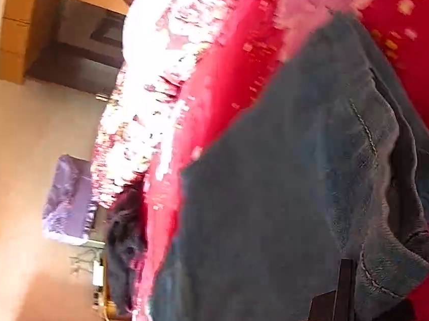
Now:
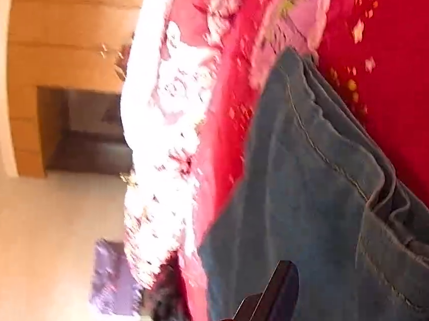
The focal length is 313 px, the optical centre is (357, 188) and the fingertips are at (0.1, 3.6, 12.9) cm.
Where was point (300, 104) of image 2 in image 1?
[350, 66]
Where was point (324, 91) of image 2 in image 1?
[376, 59]
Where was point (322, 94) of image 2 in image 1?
[375, 63]
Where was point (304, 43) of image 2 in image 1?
[347, 2]
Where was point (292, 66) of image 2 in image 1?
[344, 30]
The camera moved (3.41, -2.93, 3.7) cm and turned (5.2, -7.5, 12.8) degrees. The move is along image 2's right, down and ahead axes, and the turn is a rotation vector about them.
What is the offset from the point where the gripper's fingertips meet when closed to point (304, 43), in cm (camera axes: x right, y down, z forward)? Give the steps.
Same point in image 1: (347, 2)
Lens distortion: large, but it mostly cancels out here
With the camera's turn undone = (347, 2) rotated by (-5.2, 7.5, -12.8) degrees = (351, 41)
Disparity in x = 351 - 304 = 47 px
Pixels from centre = 351 - 357 = -6 px
Depth = (focal length × move right - pixels from centre × move ahead) / disparity = (313 × 3.41 - (-6) × 3.7) / 47 = (1067.33 - (-22.2)) / 47 = 1089.53 / 47 = 23.2 cm
Right of the camera ≈ -4.3 cm
Down from the camera ≈ -11.8 cm
From the fingertips = (right, down, depth) - fingertips = (-4.3, -11.8, 23.2) - (0.1, 3.6, 12.9) = (-4.4, -15.4, 10.3) cm
Between the fingers? no
